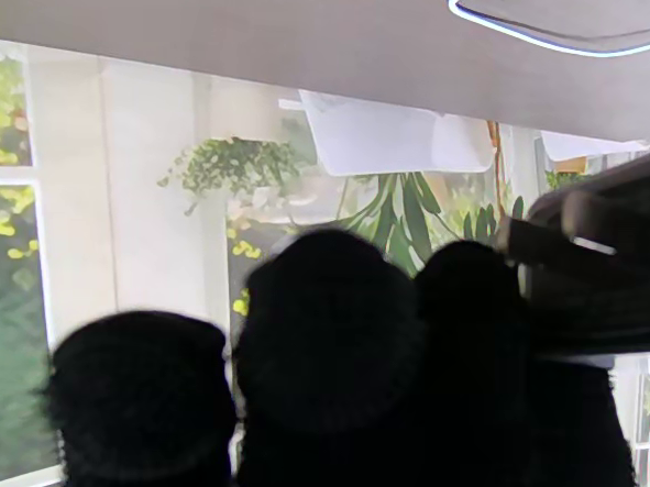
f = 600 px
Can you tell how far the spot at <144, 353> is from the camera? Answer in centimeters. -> 7.6
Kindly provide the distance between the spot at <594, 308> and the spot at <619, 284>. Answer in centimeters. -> 0.6
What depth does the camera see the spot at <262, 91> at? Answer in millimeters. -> 513
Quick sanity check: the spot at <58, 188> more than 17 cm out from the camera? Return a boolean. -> True
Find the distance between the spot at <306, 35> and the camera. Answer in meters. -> 0.388
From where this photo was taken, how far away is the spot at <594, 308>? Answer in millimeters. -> 87
